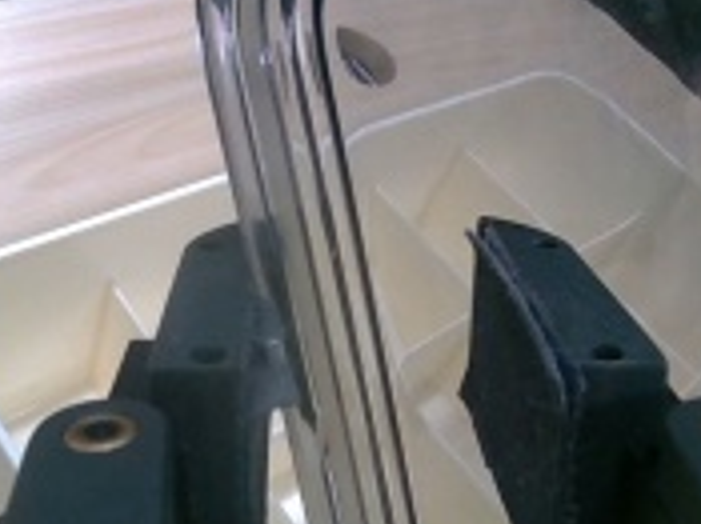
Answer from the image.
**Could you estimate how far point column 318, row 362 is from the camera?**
9.3 cm.

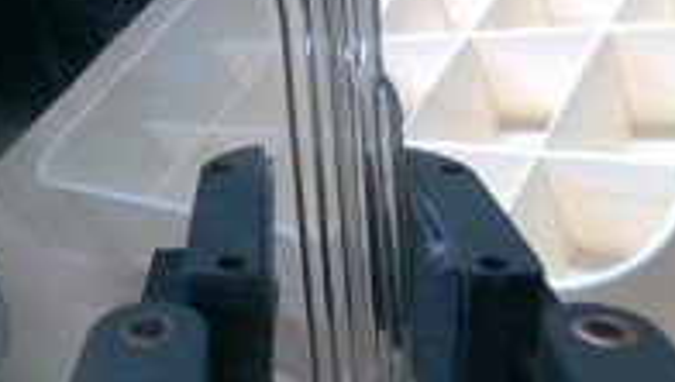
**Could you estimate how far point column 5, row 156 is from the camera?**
21.7 cm.

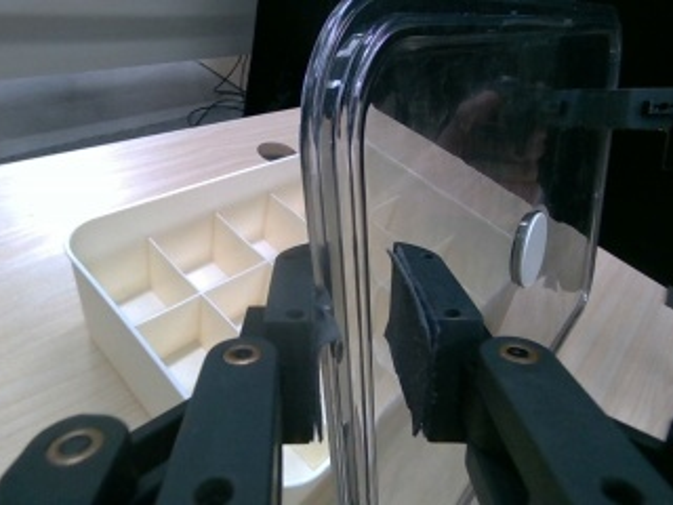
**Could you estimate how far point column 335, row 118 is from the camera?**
8.2 cm.

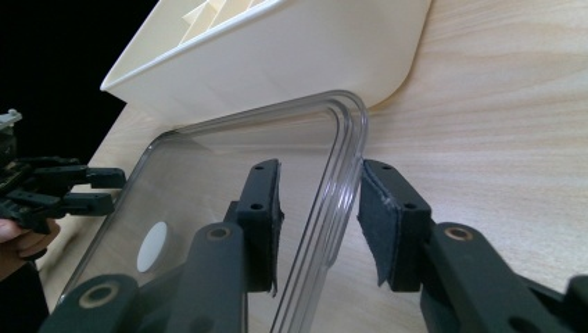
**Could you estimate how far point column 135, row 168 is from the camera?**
34.0 cm.

